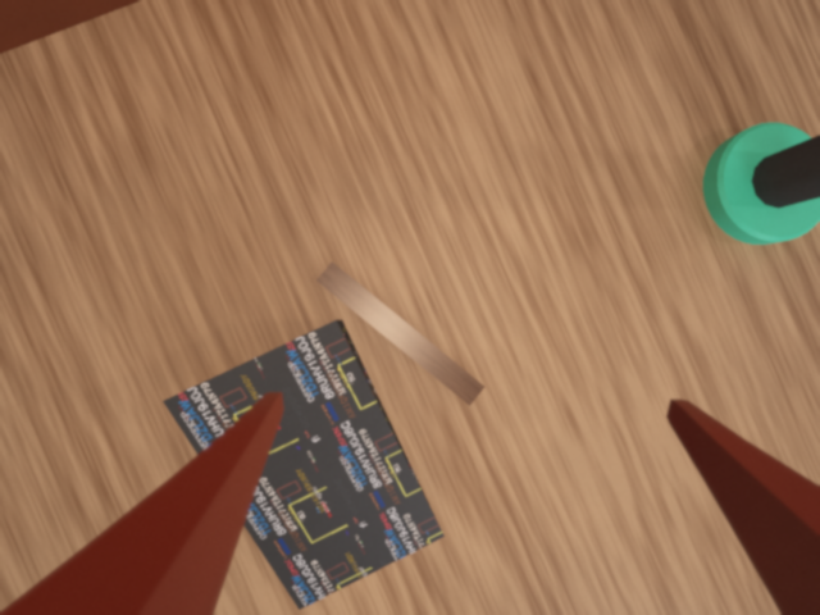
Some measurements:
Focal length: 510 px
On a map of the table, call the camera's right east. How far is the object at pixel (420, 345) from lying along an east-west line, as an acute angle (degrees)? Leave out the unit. 39
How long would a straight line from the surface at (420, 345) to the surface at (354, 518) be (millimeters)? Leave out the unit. 131
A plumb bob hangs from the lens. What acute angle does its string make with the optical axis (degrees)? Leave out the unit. 4
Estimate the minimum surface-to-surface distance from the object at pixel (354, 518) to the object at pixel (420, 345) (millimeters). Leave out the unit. 10
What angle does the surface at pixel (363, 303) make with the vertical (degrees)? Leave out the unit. 90
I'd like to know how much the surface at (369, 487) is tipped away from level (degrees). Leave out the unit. 17
